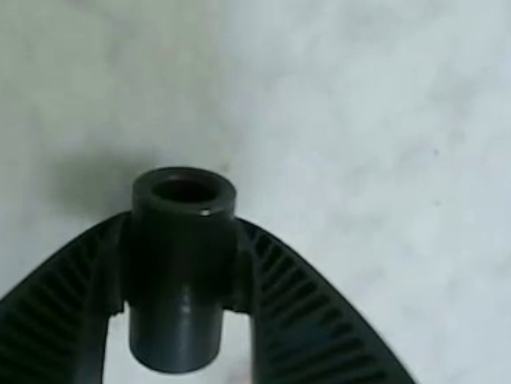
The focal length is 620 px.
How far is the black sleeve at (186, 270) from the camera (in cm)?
12.6
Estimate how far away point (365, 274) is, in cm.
14.7
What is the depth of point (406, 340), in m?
0.15
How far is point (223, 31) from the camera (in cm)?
12.8
